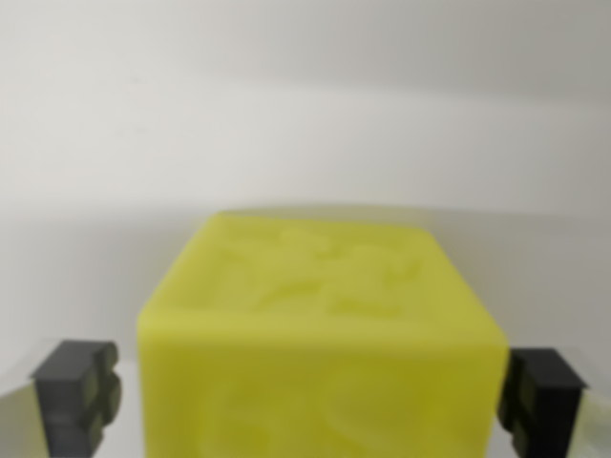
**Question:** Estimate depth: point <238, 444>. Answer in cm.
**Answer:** Roughly 7.8 cm.

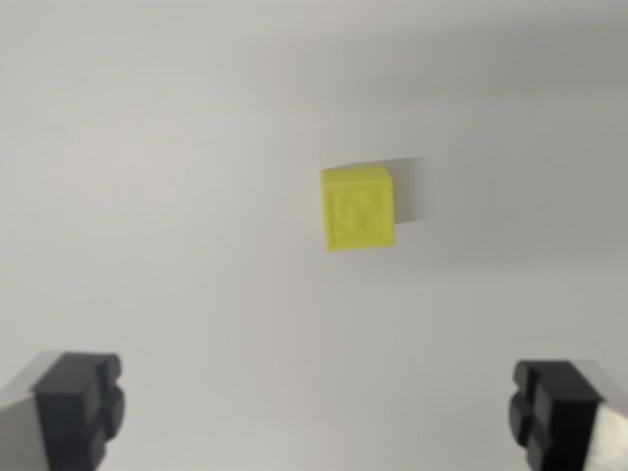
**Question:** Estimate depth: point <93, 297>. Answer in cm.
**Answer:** Roughly 45.6 cm.

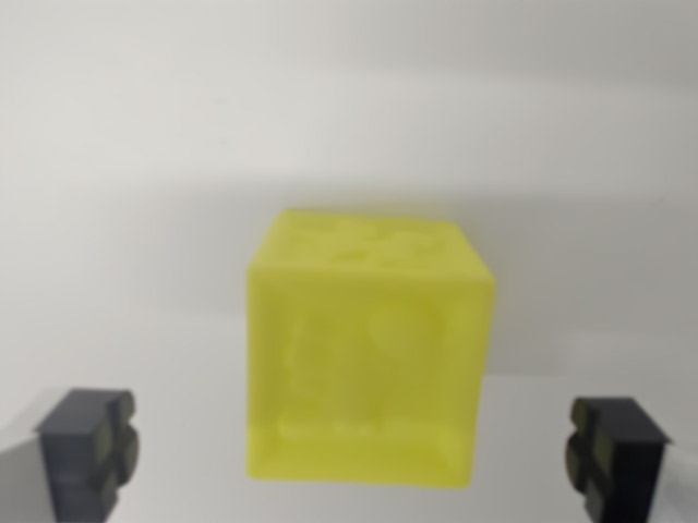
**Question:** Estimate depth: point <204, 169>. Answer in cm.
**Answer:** Roughly 16.4 cm.

